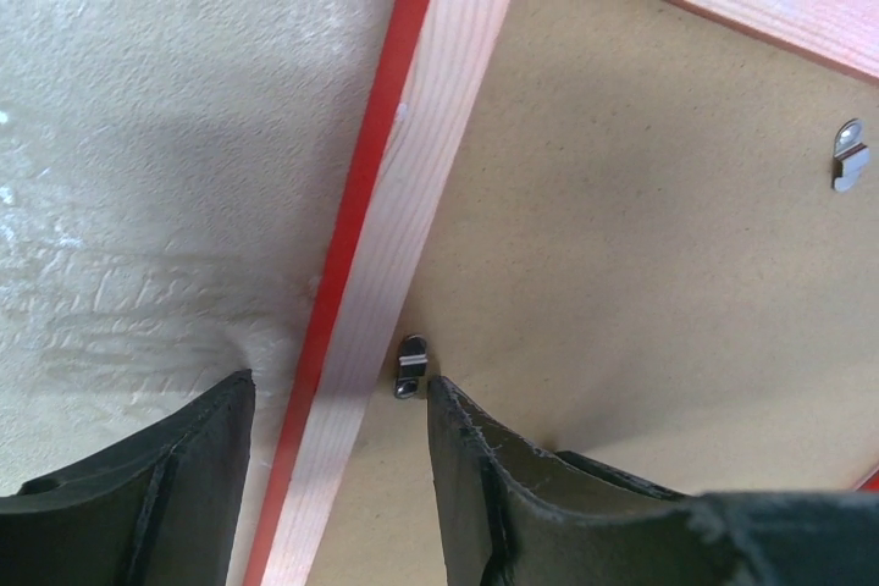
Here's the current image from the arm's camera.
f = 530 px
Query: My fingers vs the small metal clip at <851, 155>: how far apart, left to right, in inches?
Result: right by 5.9 in
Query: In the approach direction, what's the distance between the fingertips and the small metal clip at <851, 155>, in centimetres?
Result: about 5.2 cm
